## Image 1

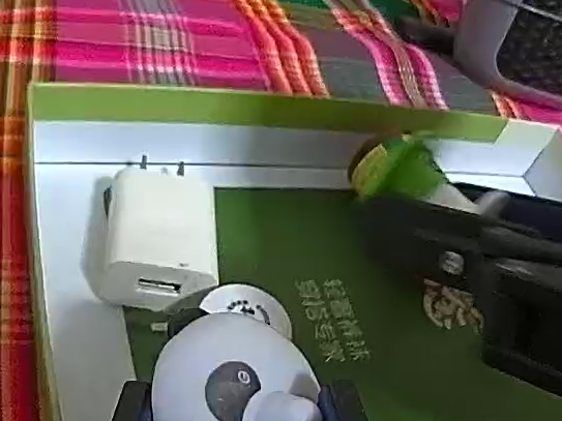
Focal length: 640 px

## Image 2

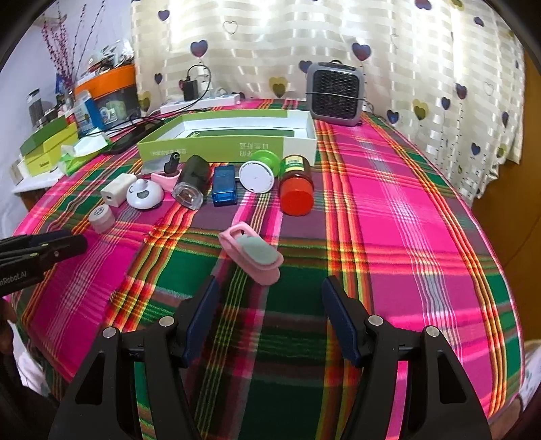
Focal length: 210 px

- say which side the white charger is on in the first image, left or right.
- Left
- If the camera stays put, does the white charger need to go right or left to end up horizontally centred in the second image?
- Right
